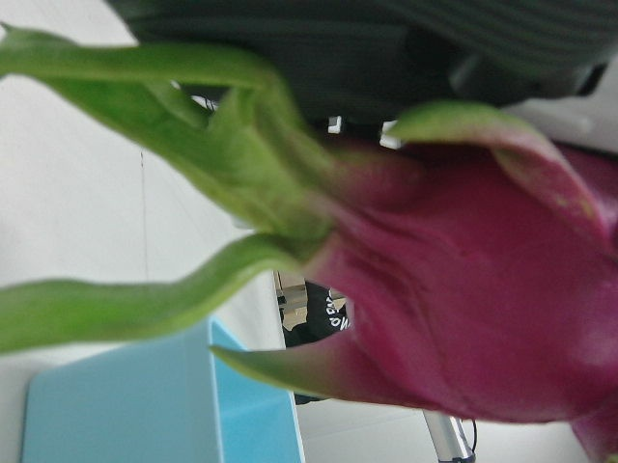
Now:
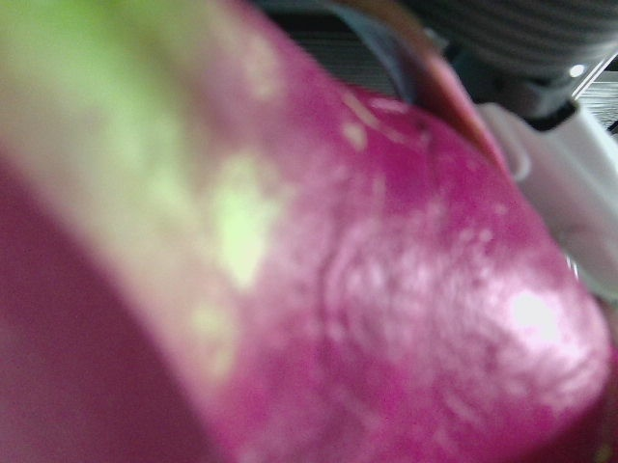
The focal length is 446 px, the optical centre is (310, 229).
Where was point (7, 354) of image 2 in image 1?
out of view
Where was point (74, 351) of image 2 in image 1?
out of view
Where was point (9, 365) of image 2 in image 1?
out of view
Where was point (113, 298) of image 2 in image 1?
out of view
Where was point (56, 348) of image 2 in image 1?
out of view
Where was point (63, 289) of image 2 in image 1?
out of view
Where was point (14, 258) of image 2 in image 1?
out of view
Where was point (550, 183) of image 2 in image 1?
out of view
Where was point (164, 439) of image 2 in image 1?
out of view
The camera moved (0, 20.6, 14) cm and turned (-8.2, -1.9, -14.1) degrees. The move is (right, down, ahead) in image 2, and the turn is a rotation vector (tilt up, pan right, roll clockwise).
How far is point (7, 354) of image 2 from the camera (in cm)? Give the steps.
Match in image 1: out of view, so can't triangulate
Depth ≈ 11.3 cm
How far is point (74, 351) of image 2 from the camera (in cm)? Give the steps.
Match in image 1: out of view, so can't triangulate
Depth ≈ 11.1 cm
